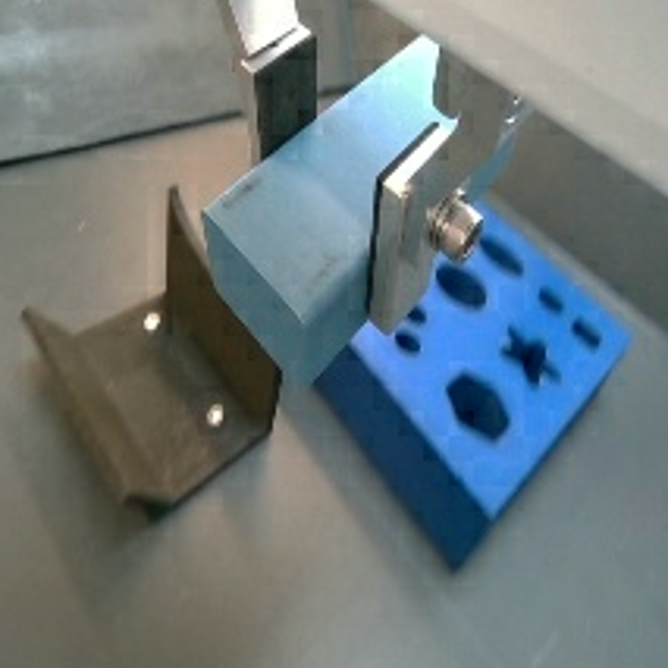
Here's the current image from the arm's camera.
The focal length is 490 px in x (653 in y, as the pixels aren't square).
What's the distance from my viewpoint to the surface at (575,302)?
About 420 millimetres.
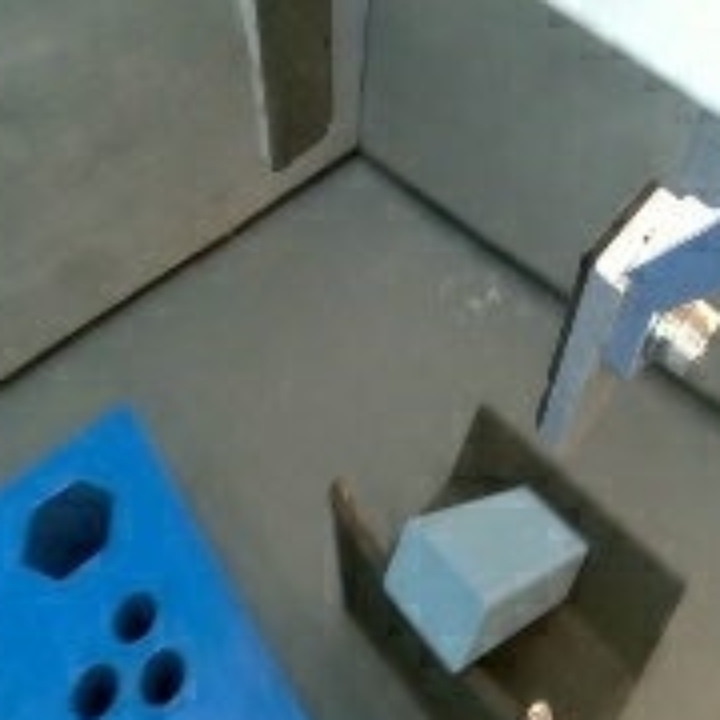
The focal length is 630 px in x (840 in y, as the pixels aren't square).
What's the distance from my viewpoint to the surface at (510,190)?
About 462 millimetres.
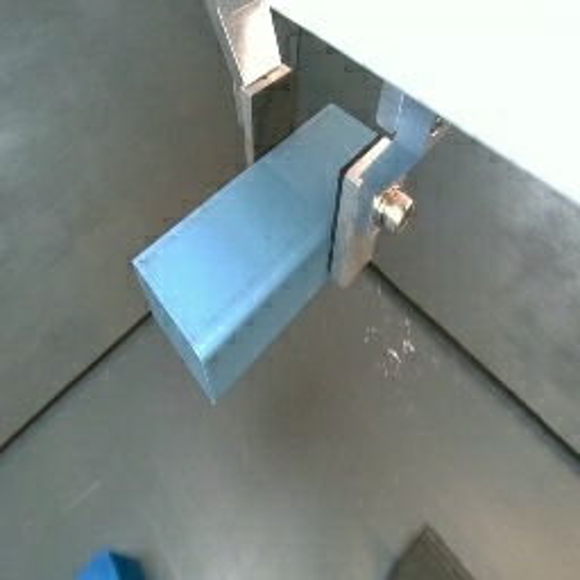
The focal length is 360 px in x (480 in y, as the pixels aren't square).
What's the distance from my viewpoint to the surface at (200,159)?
About 339 millimetres.
